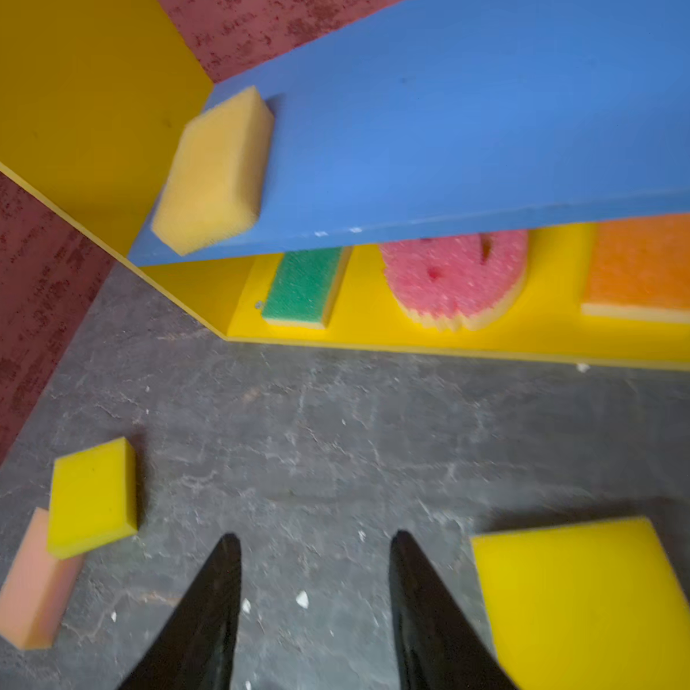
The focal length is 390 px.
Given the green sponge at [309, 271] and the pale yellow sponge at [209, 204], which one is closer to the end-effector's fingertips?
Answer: The pale yellow sponge.
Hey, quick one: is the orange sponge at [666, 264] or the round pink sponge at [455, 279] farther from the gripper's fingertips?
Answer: The orange sponge.
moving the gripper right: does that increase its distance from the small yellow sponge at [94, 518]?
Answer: Yes.
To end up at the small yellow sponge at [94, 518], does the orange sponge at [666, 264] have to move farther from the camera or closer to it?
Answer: Farther.
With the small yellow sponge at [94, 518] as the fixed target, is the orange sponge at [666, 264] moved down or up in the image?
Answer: Down.
